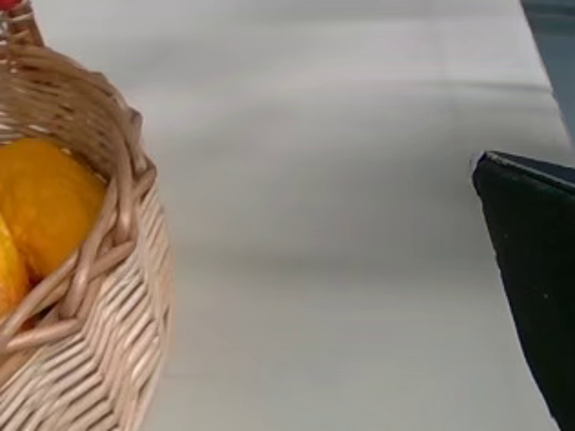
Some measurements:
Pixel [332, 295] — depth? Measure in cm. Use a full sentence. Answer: From the viewpoint of this photo, pixel [332, 295] is 32.5 cm away.
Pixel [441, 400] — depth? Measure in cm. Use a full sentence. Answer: From the viewpoint of this photo, pixel [441, 400] is 29.1 cm away.
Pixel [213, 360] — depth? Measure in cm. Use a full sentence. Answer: From the viewpoint of this photo, pixel [213, 360] is 30.3 cm away.
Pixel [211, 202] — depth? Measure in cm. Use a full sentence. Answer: From the viewpoint of this photo, pixel [211, 202] is 36.7 cm away.
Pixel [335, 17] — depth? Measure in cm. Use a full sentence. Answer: From the viewpoint of this photo, pixel [335, 17] is 48.7 cm away.
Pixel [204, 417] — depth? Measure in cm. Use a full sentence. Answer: From the viewpoint of this photo, pixel [204, 417] is 28.6 cm away.
